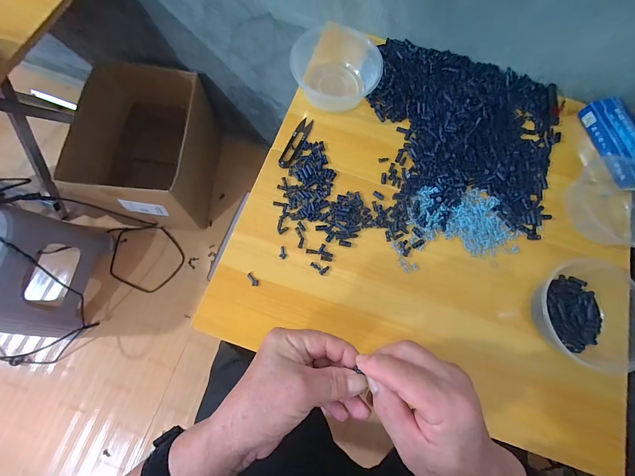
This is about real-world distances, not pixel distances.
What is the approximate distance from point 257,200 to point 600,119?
0.59m

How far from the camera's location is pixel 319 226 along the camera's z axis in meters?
0.45

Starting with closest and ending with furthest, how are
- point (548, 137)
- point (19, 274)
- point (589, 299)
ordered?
1. point (589, 299)
2. point (548, 137)
3. point (19, 274)

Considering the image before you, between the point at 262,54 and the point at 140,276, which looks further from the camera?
the point at 140,276

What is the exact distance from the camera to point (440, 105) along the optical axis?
0.49 m

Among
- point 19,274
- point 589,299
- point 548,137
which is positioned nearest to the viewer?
point 589,299

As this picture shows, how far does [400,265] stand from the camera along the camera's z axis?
441mm

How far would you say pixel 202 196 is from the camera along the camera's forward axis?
917 millimetres

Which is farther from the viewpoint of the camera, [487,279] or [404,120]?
[404,120]

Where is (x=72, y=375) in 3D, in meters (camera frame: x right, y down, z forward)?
(-0.687, 0.385, 0.845)

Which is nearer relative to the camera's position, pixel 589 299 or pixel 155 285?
pixel 589 299

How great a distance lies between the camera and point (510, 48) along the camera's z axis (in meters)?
0.53

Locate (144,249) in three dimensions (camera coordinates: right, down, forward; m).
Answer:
(-0.543, 0.035, 0.947)

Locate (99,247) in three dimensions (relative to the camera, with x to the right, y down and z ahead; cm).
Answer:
(-64.2, 2.7, 88.6)

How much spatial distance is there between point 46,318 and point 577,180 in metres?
1.17

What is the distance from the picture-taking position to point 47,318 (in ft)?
2.48

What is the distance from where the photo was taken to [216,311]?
41.2 cm

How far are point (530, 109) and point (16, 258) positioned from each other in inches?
42.17

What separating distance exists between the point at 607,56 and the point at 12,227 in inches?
47.73

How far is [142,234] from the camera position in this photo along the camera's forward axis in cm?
95.5

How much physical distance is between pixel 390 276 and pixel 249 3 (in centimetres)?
59.0

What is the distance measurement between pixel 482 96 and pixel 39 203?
117.9 cm

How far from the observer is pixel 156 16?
71.2 centimetres
